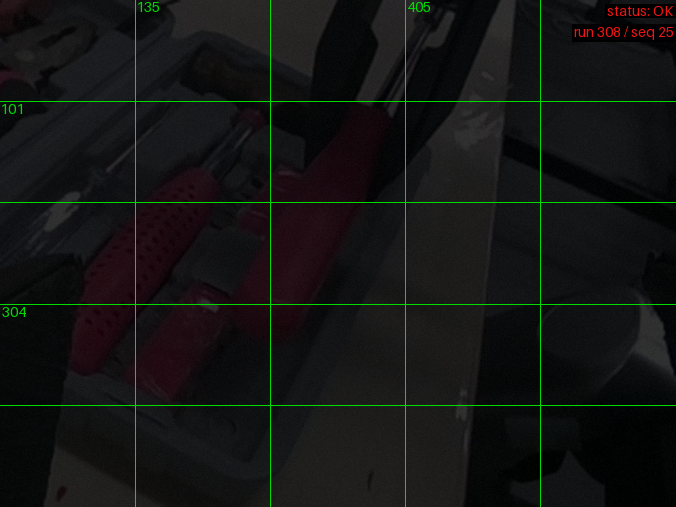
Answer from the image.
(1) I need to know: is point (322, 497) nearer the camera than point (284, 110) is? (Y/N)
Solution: Y
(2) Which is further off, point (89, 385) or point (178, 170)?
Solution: point (178, 170)
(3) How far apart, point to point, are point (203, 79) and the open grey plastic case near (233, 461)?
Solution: 18.7 centimeters
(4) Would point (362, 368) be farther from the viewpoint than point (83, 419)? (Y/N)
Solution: Y
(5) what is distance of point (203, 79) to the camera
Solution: 35.4 centimeters
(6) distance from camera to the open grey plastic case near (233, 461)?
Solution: 22.2 centimeters
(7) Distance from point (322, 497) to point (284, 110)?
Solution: 16.6 centimeters
